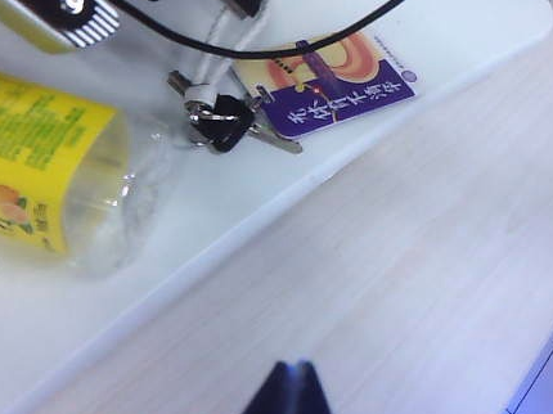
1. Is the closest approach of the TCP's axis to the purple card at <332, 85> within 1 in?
No
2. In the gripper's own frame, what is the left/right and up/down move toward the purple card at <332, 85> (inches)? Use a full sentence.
It's 0.3 in to the left and 2.4 in down in the gripper's frame.
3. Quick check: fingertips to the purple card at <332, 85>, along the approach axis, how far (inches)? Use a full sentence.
The forward offset of the purple card at <332, 85> from the gripper's fingertips along the gripper's axis is 10.4 in.
